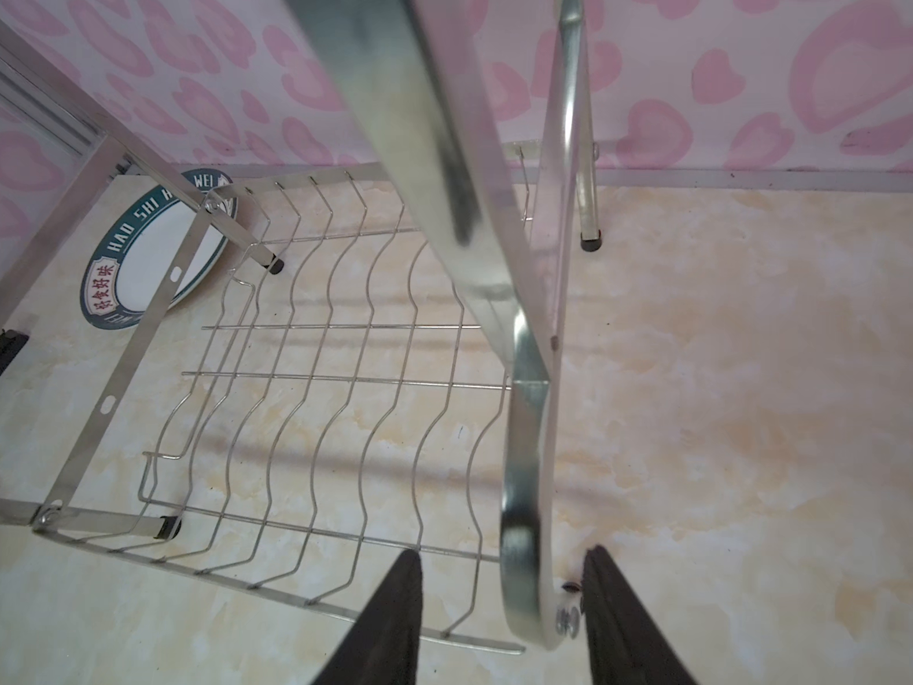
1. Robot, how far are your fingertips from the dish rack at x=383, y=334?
254 mm
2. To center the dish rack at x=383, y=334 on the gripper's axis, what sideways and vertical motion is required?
left: 92 mm, down: 47 mm
